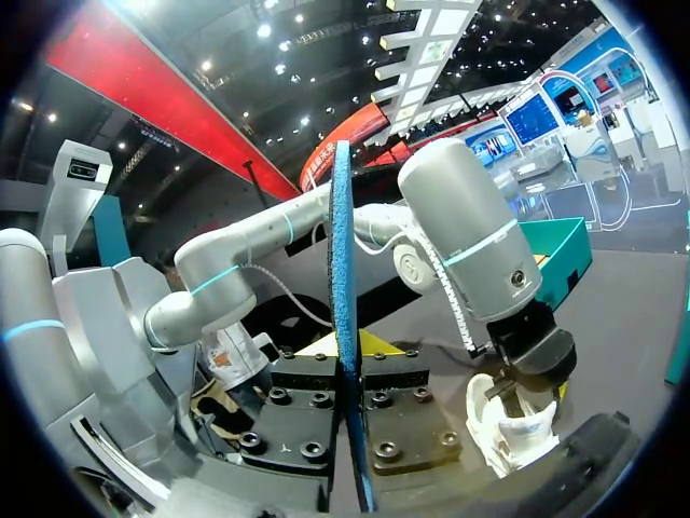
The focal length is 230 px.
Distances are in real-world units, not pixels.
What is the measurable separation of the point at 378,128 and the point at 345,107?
3.927ft

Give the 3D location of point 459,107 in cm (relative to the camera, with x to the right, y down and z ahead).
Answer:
(375.8, -484.5, 608.9)

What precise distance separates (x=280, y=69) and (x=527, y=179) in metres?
6.75

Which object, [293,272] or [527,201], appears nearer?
[293,272]

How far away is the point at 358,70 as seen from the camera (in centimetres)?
475.0

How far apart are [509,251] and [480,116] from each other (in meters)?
8.64

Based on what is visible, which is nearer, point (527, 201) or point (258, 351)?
point (258, 351)

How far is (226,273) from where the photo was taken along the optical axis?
0.40 meters

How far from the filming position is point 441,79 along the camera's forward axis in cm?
564.7

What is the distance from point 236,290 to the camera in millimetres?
404

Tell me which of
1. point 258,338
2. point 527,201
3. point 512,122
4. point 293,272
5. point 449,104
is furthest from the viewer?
point 449,104

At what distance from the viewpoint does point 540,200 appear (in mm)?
3829

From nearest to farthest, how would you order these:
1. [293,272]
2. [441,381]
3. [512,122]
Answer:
[441,381]
[293,272]
[512,122]

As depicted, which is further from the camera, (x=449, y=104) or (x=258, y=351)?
(x=449, y=104)

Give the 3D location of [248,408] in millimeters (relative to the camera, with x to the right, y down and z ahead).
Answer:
(-661, 1039, 1115)

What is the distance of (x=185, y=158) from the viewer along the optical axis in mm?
4529

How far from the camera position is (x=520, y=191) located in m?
4.59

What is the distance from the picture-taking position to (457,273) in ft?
0.66

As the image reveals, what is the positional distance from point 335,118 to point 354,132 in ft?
2.43

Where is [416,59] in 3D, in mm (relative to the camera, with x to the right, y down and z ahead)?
(1894, -5370, 4650)

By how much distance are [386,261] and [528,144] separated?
6469 mm

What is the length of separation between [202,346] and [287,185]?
5961 millimetres

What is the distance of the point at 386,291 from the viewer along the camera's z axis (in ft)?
8.86
